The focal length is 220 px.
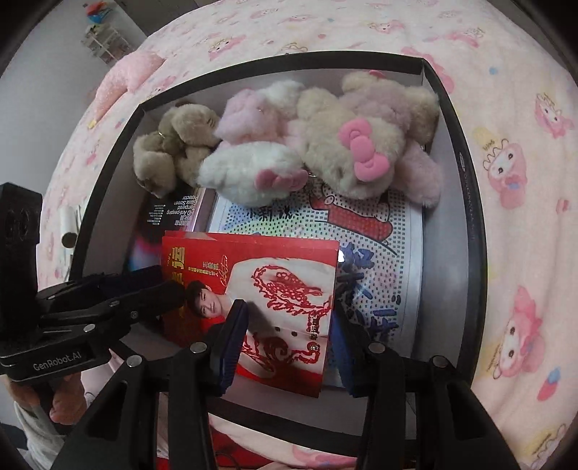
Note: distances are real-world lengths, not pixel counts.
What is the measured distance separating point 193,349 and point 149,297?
0.06m

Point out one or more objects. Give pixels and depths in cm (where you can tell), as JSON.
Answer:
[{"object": "flat red printed pack", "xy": [285, 289], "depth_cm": 11.2}, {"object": "pink cartoon-print bedsheet", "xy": [513, 181]}, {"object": "black box", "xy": [466, 217], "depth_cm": 8.0}]

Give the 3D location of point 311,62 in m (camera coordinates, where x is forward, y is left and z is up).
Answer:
(0.129, -0.020, 0.144)

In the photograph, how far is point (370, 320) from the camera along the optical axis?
0.13m

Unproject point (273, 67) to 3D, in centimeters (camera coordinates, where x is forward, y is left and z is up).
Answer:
(13.9, 1.0, 14.7)

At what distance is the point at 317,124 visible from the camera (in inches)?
4.53

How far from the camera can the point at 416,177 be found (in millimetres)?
117

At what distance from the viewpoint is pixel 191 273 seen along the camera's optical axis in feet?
0.47

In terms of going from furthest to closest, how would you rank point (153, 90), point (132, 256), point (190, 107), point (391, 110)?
point (153, 90), point (132, 256), point (190, 107), point (391, 110)

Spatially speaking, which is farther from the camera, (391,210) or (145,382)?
(391,210)

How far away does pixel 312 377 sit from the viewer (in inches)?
4.10

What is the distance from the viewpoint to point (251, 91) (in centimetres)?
14.0

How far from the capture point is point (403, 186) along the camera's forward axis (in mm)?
123

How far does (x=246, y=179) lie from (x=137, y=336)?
0.15 metres

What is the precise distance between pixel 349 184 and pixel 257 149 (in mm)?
61

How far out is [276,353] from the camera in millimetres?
113

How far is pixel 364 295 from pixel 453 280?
0.06 meters
